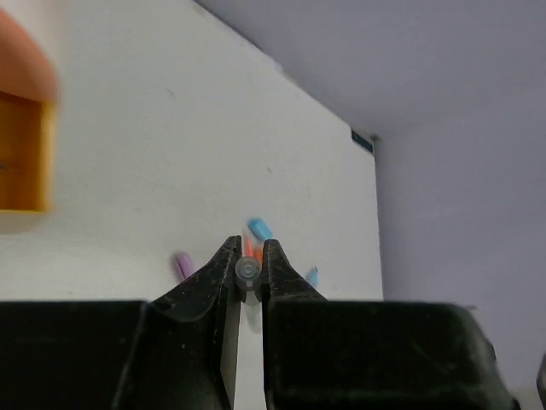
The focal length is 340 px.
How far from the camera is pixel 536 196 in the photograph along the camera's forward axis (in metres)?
0.673

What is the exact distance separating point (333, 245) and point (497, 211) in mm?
368

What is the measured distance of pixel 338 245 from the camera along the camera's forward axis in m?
0.698

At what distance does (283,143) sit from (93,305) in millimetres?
619

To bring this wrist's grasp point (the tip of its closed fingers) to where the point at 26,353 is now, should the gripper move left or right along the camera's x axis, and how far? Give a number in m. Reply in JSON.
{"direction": "left", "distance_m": 0.017}

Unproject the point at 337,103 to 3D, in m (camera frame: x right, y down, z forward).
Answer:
(0.171, -0.252, 0.809)

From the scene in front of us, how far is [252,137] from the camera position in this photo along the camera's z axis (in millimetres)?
581

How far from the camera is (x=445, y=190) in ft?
2.625

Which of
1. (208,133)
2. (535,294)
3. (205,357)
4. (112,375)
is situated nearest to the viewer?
(112,375)

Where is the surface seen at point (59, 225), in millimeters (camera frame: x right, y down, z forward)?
(-217, 19, 348)

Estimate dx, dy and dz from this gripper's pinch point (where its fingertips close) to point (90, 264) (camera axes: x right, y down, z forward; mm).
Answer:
(-186, 44, 212)

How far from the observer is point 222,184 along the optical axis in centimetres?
51.3

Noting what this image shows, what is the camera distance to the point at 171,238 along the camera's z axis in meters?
0.435

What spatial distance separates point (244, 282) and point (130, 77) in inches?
16.44

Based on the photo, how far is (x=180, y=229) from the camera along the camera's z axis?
44.7 cm

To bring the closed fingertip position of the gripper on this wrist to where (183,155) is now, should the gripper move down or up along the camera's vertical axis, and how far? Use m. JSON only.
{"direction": "up", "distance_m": 0.092}

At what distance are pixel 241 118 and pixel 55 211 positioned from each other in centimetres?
32.6

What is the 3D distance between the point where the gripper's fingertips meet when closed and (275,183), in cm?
45.3

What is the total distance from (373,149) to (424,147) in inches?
5.02

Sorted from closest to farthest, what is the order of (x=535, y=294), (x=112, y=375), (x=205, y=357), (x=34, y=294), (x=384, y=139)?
1. (x=112, y=375)
2. (x=205, y=357)
3. (x=34, y=294)
4. (x=535, y=294)
5. (x=384, y=139)

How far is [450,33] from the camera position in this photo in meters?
0.603

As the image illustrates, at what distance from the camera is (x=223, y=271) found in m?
0.103

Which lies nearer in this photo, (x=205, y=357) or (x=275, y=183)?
(x=205, y=357)

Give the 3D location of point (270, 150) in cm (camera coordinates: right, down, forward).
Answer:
(0.8, -10.4, 60.7)

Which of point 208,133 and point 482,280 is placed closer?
point 208,133

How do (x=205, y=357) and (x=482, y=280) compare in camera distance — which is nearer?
(x=205, y=357)
